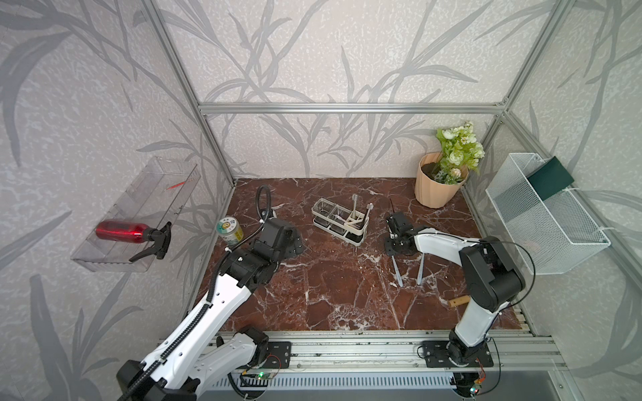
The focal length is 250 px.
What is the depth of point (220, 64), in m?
0.853
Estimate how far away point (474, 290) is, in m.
0.511
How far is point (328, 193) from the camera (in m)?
1.188
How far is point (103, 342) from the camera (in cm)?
60.0
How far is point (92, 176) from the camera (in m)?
0.572
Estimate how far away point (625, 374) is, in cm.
58.4
